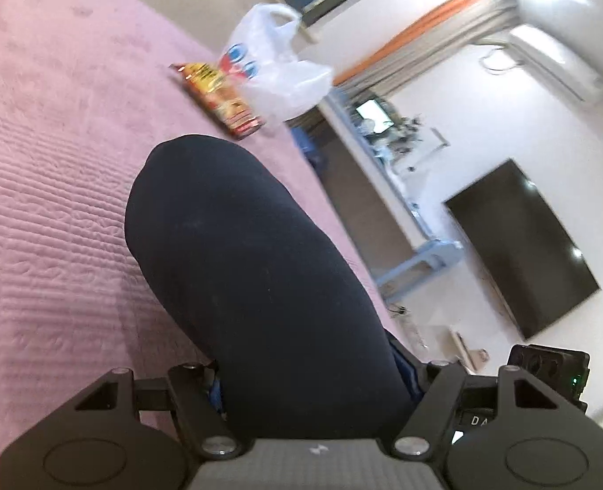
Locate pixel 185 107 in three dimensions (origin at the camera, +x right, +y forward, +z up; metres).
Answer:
(-0.236, 0.605, 0.282)

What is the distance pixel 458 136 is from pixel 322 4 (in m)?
1.327

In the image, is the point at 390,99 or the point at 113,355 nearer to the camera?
the point at 113,355

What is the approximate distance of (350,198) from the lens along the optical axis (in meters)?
2.340

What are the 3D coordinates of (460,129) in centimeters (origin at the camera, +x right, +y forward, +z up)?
(110.4, 203.7, 83.4)

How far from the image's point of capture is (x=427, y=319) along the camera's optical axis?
1.905 metres

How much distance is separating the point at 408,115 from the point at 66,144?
2434 mm

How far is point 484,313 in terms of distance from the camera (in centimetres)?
170.9

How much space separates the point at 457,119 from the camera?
2.065 m

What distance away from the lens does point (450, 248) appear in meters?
1.621

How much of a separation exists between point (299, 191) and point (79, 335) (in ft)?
2.397

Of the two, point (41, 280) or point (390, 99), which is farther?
point (390, 99)

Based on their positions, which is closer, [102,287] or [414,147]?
[102,287]

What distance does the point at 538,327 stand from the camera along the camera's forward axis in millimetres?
1419

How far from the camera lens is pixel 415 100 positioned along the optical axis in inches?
89.91

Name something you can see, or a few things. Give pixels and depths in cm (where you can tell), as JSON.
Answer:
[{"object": "pink quilted bed", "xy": [45, 186], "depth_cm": 24.1}, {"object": "white plastic bag", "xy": [274, 67], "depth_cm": 101.3}, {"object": "dark navy garment", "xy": [248, 265]}, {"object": "wall TV", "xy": [522, 244], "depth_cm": 161.2}, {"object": "snack packet", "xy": [222, 98], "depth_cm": 69.8}]

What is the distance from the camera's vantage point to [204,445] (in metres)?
0.056

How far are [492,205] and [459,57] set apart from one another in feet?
4.447
